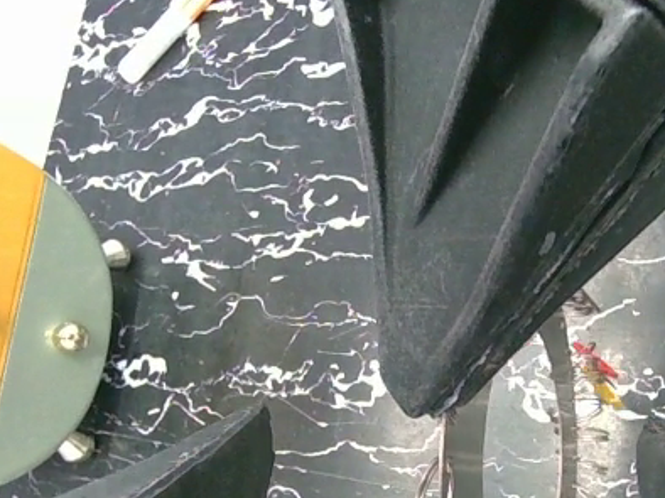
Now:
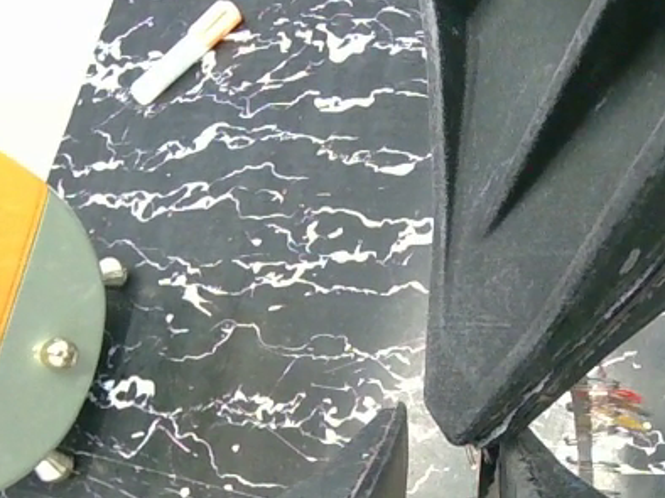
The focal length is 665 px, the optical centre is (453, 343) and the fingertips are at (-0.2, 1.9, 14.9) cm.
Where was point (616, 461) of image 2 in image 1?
[615, 409]
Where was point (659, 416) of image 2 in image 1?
[660, 361]
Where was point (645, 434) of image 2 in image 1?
[647, 380]
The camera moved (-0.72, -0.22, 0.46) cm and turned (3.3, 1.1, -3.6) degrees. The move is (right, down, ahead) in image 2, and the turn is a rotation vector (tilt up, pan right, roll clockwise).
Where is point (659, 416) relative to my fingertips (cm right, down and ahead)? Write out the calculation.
Match in image 1: (660, 361)
Lens distortion: small
Without the rotation = (660, 361) rotated by (-3.3, -1.1, 3.6) degrees = (644, 412)
Shift in x = 644 - 659 = -15 px
Pixels from centre = 644 - 453 = 191 px
Depth = (focal length · move right - pixels from centre · move ahead) / shift = (665 · (-0.72) - 191 · 0.46) / (-15) = (-478.8 - 87.86) / (-15) = -566.66 / (-15) = 37.8 cm
Right of the camera = (x - centre x) · depth / focal length = (659 - 453) · 37.8 / 665 = 11.7 cm
Down from the camera = (y - centre y) · depth / focal length = (416 - 343) · 37.8 / 665 = 4.1 cm
Offset = (right, down, depth) - fingertips = (11.7, 4.1, 37.8) - (-0.2, 1.9, 14.9) = (11.9, 2.2, 22.9) cm
Between the fingers? no
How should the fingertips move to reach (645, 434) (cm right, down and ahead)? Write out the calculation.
Match in image 1: (647, 380)
Lens distortion: small
Without the rotation = (647, 380) rotated by (-3.3, -1.1, 3.6) degrees = (630, 430)
Shift in x = 630 - 645 = -15 px
Pixels from centre = 630 - 453 = 177 px
Depth = (focal length · move right - pixels from centre · move ahead) / shift = (665 · (-0.72) - 177 · 0.46) / (-15) = (-478.8 - 81.42) / (-15) = -560.22 / (-15) = 37.3 cm
Right of the camera = (x - centre x) · depth / focal length = (645 - 453) · 37.3 / 665 = 10.8 cm
Down from the camera = (y - centre y) · depth / focal length = (434 - 343) · 37.3 / 665 = 5.1 cm
Offset = (right, down, depth) - fingertips = (10.8, 5.1, 37.3) - (-0.2, 1.9, 14.9) = (11.0, 3.2, 22.4) cm
Between the fingers? no
